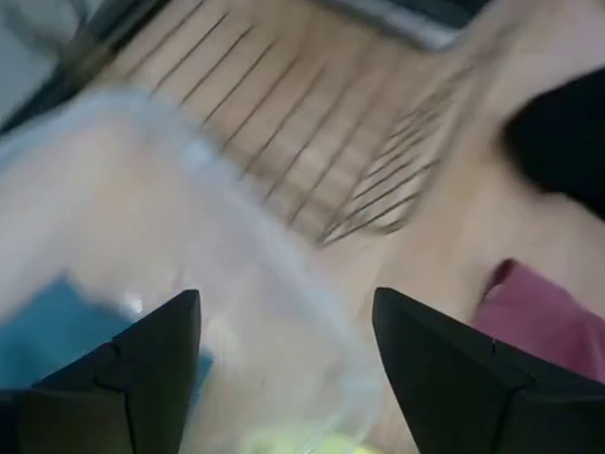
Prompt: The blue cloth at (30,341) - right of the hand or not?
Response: no

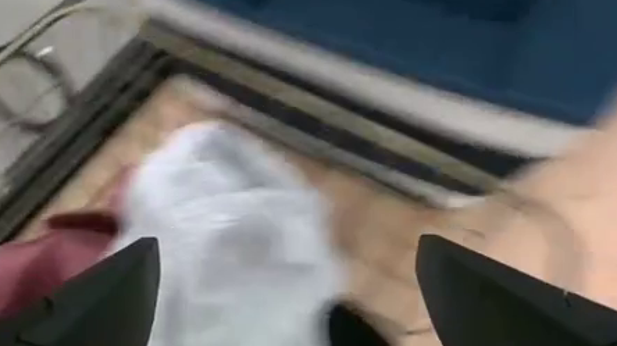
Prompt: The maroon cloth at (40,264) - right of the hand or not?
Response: no

